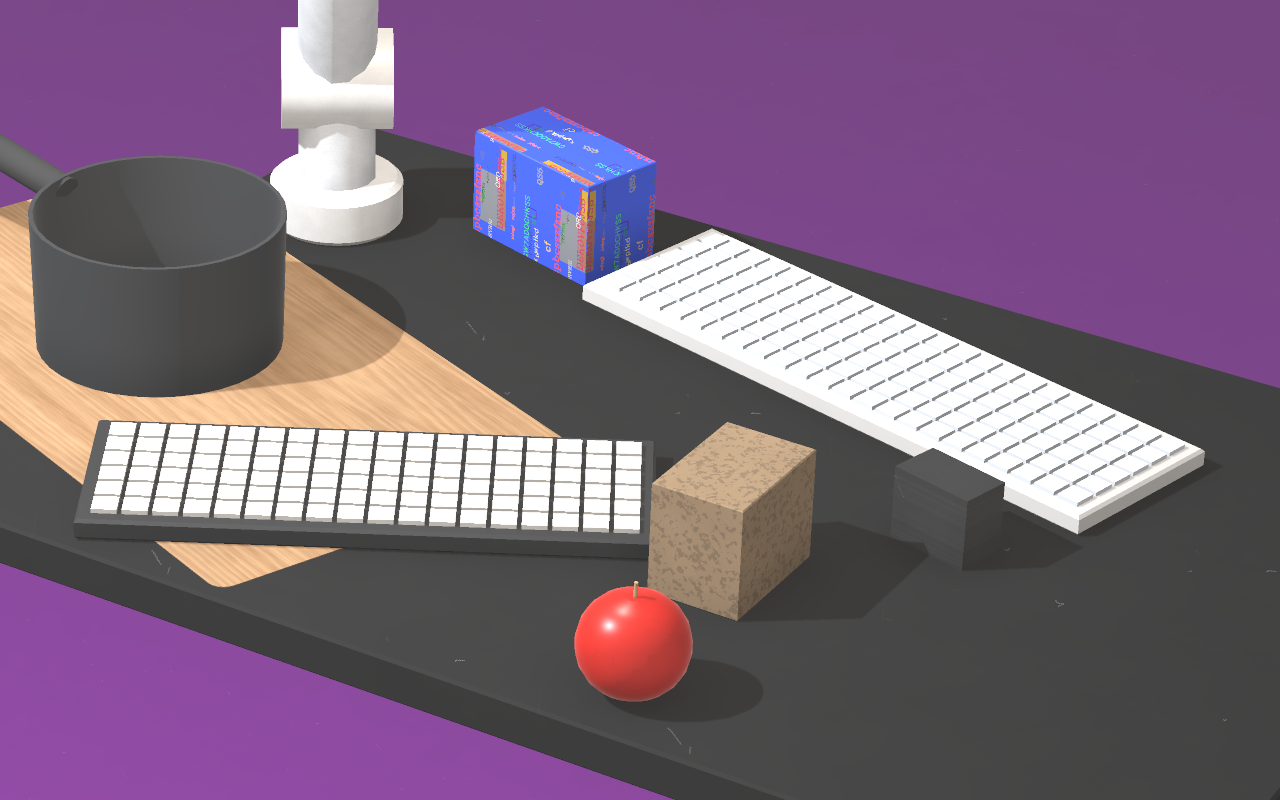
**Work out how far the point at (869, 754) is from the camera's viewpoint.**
Depth: 8.4 feet.

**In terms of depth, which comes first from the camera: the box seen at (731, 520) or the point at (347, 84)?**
The closer one is the box seen at (731, 520).

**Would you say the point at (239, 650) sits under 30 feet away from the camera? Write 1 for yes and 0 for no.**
1

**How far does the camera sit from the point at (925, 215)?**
Depth: 16.5 feet.

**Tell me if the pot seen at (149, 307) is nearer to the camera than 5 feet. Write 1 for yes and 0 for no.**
0

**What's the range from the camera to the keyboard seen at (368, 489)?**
Close to 9.1 feet.

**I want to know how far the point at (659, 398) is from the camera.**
I'd estimate 9.6 feet.

